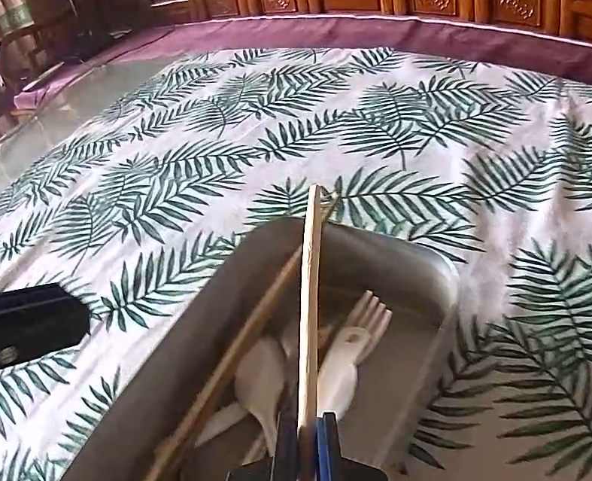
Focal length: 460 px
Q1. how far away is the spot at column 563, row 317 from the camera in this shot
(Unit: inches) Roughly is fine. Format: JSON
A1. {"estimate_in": 10}

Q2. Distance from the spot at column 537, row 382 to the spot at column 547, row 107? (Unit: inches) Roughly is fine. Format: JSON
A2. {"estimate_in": 13}

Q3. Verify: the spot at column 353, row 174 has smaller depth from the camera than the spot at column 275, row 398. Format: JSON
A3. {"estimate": false}

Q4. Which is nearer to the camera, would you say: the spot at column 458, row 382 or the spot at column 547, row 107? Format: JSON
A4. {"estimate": "spot at column 458, row 382"}

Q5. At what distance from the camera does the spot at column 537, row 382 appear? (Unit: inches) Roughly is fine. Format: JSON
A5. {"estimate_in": 9}

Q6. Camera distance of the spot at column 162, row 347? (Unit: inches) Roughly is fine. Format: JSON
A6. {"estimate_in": 9}

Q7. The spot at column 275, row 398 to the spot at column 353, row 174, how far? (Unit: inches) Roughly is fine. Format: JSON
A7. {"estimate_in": 9}

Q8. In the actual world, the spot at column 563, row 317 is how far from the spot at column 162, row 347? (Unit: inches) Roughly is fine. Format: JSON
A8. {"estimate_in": 9}

